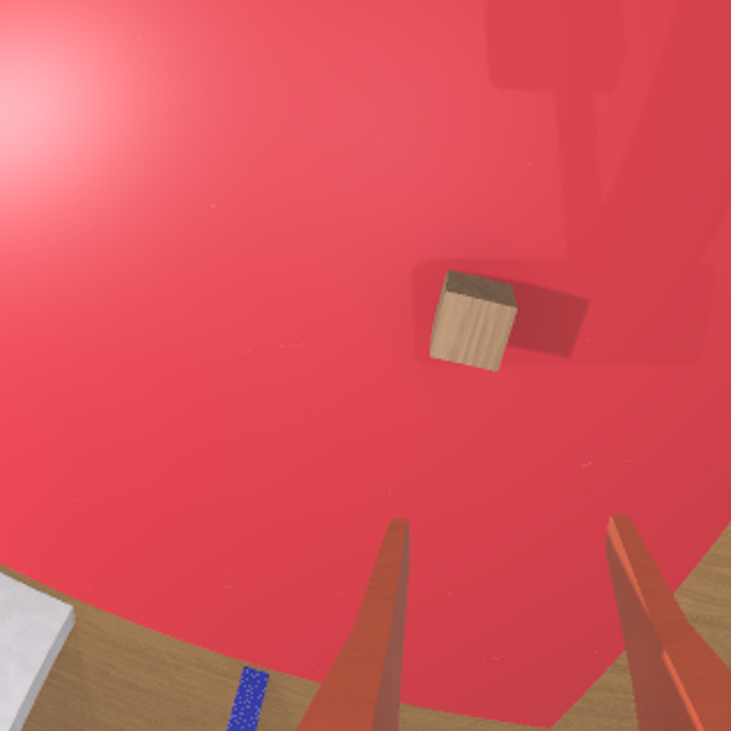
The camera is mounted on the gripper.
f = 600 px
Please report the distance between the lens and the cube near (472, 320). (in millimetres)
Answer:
231 millimetres
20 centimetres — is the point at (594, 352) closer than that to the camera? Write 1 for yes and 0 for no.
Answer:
0
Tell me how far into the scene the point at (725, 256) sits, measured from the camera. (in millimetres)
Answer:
229 millimetres
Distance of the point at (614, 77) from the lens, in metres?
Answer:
0.206 metres
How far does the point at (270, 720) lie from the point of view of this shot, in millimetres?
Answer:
2079 millimetres
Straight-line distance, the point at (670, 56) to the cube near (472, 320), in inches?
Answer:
5.4 inches
